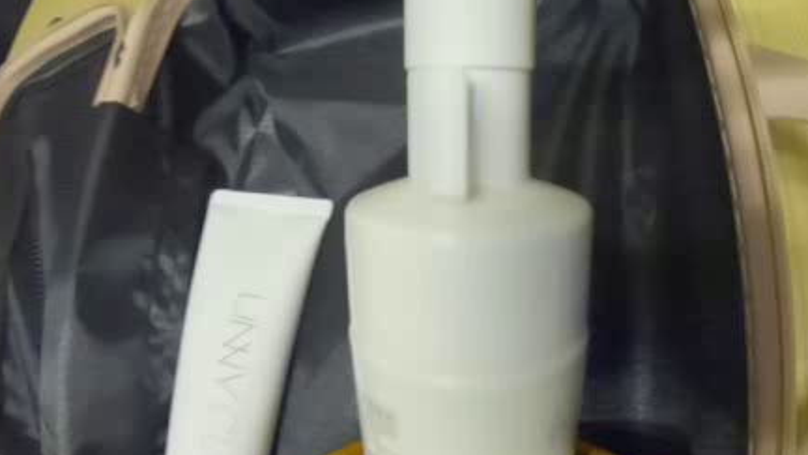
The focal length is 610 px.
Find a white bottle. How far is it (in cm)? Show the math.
Pixel: (466, 236)
Edge pixels: (347, 241), (586, 277)
Apparent span = √((586 − 347)² + (277 − 241)²) = 242 px
Actual span ≈ 3.7 cm
Distance from the camera = focal length × actual span ÷ apparent span = 610 × 3.7 ÷ 242 = 9.3 cm
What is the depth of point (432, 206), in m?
0.091
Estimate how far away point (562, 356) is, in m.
0.095
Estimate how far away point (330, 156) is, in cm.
25.4
